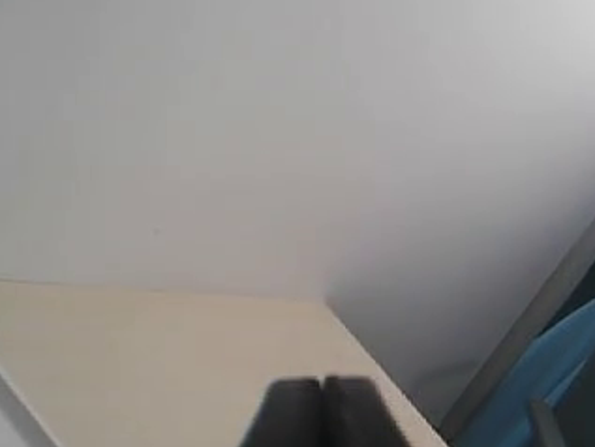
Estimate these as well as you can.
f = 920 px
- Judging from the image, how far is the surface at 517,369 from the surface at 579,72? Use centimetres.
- It comes to 67.8 cm.
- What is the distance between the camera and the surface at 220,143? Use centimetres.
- Looks like 95.0 cm.
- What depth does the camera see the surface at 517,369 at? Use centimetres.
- I'd estimate 171.0 cm.
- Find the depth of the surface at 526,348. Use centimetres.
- Close to 164.4 cm.
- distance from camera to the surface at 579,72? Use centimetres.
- It's 122.1 cm away.
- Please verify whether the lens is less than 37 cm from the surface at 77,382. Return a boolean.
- False
